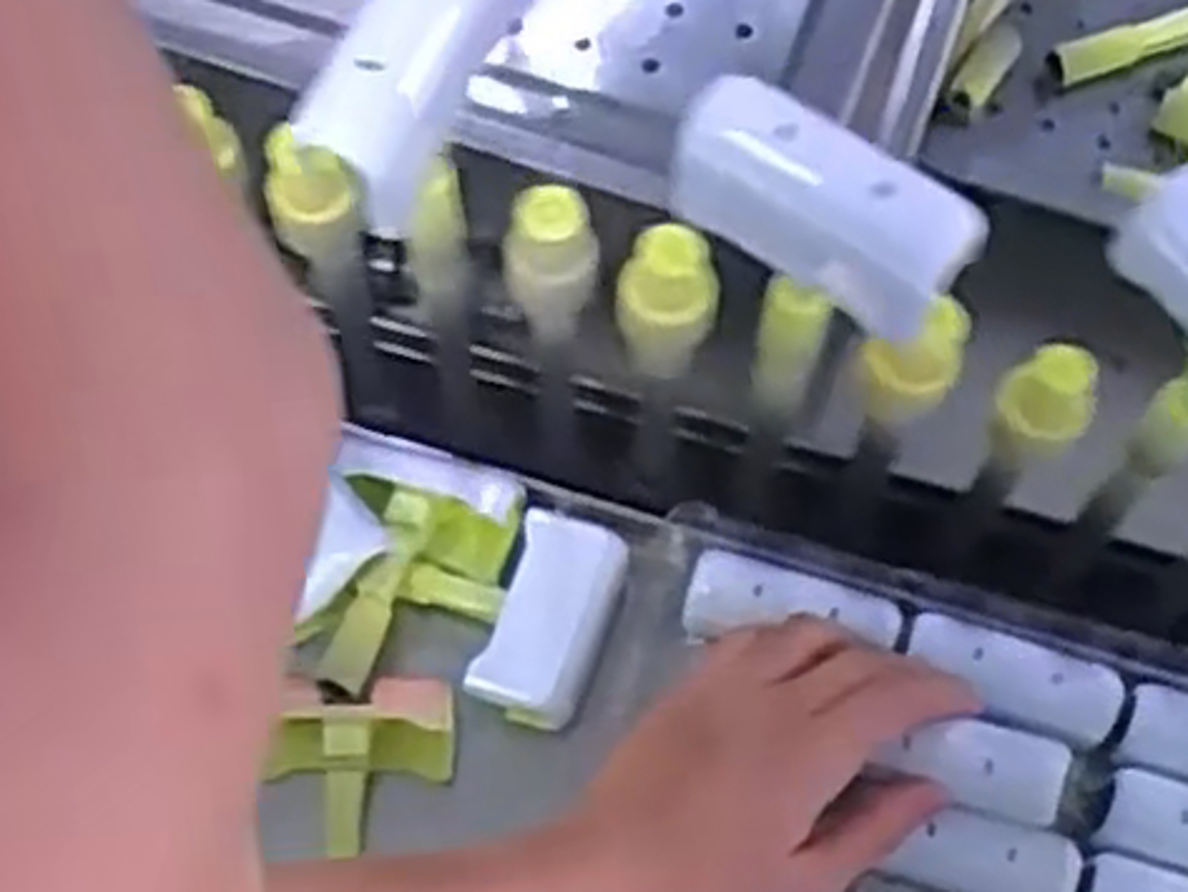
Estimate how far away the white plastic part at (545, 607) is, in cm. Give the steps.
Endpoints: (588, 521), (512, 722)
True size ≈ 8.0 cm
Size in pixels = √((588 - 512)² + (722 - 521)²) = 215 px
Focal length ≈ 1680 px
Distance = focal length × true size / size in pixels = 1680 × 8.0 / 215 = 62.5 cm
